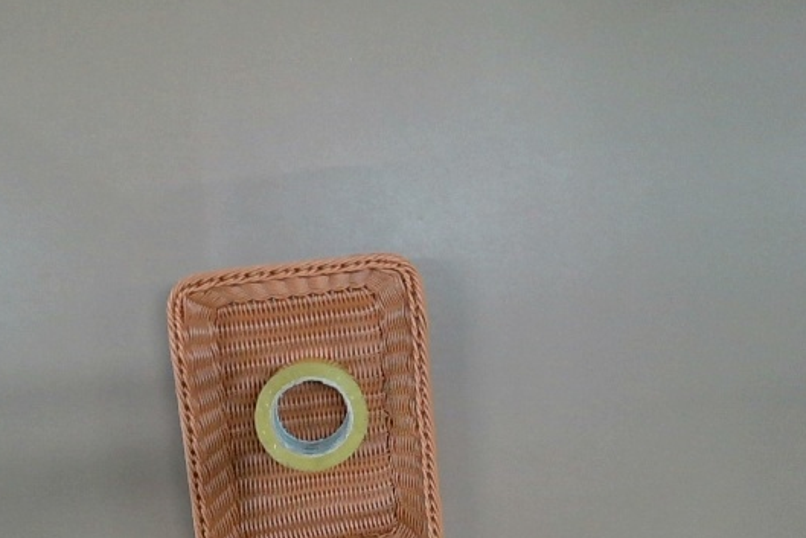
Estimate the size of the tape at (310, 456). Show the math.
Actual span ≈ 11.2 cm
Opposite edges: (255, 415), (367, 415)
Span in the image = 367 − 255 = 112 px
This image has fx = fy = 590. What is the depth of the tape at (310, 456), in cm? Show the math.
Distance = focal length × actual span ÷ span in the image = 590 × 11.2 ÷ 112 = 59.0 cm
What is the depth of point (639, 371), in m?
0.632
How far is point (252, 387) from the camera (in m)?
0.628
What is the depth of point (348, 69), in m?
0.591
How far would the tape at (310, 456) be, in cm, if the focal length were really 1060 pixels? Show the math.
Distance = focal length × actual span ÷ span in the image = 1060 × 11.2 ÷ 112 = 106.0 cm
